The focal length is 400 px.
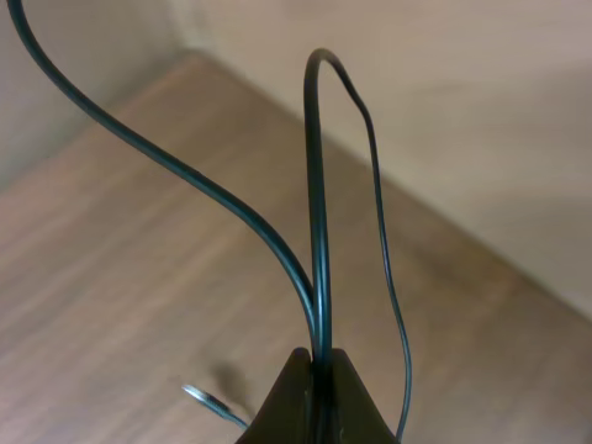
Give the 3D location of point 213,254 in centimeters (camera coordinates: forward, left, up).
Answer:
(33.3, 6.7, -2.7)

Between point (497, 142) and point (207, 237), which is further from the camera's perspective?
point (207, 237)

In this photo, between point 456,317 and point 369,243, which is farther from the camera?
point 369,243

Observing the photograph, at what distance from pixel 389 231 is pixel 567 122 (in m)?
0.15

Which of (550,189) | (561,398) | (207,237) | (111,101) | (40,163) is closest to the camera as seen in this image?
(550,189)

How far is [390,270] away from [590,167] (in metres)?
0.15

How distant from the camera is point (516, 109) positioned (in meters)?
0.22

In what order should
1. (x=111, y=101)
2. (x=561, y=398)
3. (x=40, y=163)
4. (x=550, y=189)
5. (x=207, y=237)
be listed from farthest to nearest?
(x=111, y=101), (x=40, y=163), (x=207, y=237), (x=561, y=398), (x=550, y=189)

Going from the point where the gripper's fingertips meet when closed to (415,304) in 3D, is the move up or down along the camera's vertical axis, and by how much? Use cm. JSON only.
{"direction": "down", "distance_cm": 2.8}

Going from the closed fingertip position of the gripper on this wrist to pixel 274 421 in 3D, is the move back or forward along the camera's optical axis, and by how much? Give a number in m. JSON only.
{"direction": "back", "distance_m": 0.034}

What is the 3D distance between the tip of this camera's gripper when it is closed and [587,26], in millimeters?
190

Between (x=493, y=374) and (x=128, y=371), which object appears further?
(x=128, y=371)

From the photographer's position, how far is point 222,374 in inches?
11.44

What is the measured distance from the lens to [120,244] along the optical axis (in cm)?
34.3

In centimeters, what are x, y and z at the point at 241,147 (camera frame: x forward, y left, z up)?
(37.9, 5.1, 7.0)

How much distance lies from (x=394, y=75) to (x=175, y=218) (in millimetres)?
212

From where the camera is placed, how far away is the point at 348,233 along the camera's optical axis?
332 millimetres

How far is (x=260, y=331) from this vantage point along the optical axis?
0.990ft

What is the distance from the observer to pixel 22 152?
38.8cm

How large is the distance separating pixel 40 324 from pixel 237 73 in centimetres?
29.0

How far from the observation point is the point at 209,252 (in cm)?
33.4

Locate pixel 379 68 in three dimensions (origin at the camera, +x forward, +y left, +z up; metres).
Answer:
(0.282, -0.060, 0.110)

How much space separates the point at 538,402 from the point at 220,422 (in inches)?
8.65

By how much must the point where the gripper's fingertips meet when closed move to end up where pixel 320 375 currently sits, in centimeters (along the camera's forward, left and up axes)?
(-1.4, 0.1, 0.4)

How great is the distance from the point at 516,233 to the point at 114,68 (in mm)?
396

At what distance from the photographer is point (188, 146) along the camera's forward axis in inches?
15.11

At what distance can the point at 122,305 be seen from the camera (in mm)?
319
